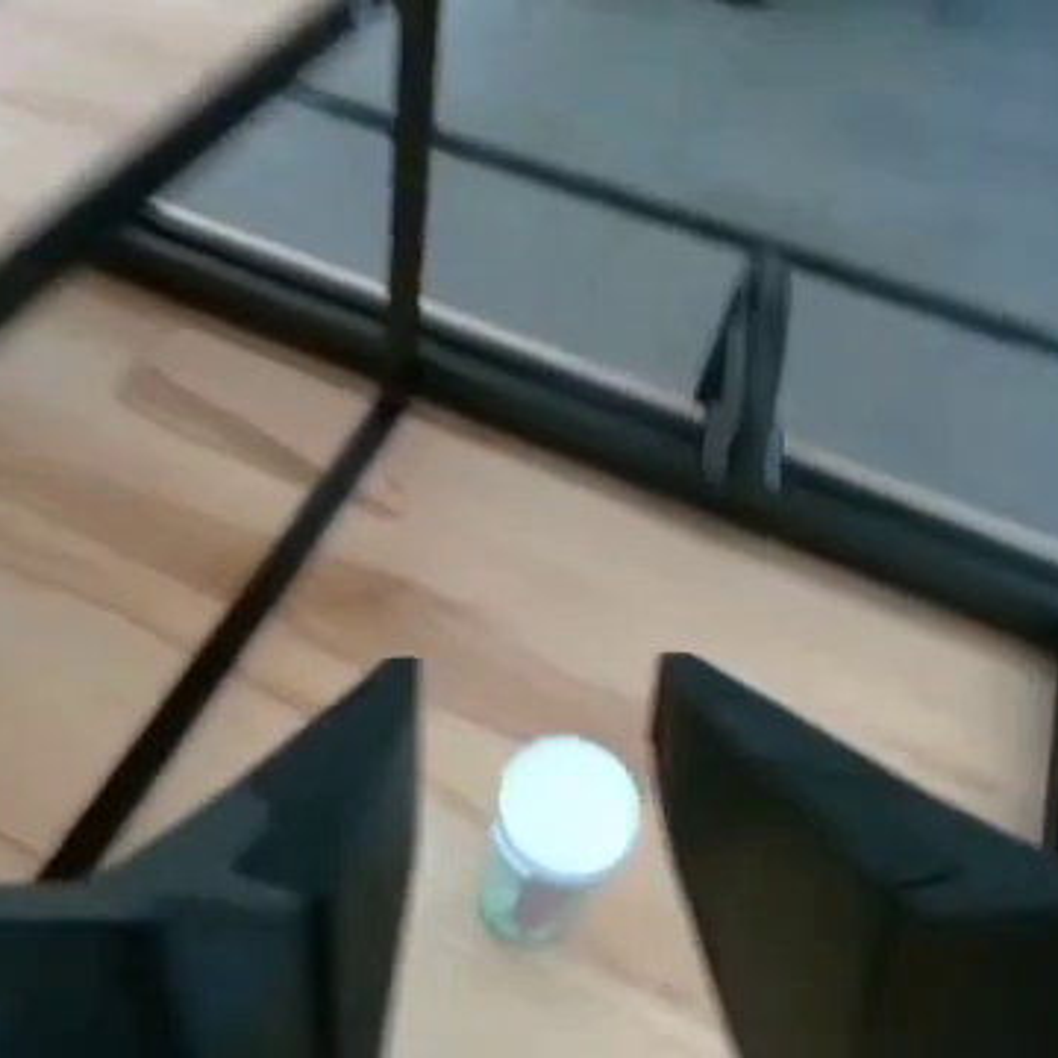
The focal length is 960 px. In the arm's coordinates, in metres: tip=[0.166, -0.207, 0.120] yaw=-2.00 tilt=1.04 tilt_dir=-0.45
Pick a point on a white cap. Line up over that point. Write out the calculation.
White cap: at (562, 839)
Where the gripper would land: (474, 986)
Error right in the image ≈ 0.013 m
Error up in the image ≈ 0.010 m
Image right, in the arm's axes = (cos(yaw), sin(yaw)) = (cos(-2.00), sin(-2.00)) = (-0.416, -0.909)
Image up, in the arm's axes = (-sin(yaw), cos(yaw)) = (0.909, -0.416)
Move = error right × image right + error up × image up = 0.013 × (-0.416, -0.909) + 0.010 × (0.909, -0.416) = (0.004, -0.016) m
Goal = tip + move = (0.166, -0.207) + (0.004, -0.016) = (0.170, -0.223) m
Length of the move = √(0.004² + (-0.016)²) = 0.016 m
Lined up before the move (within 0.02 m)? 0.016 < 0.02, so yes
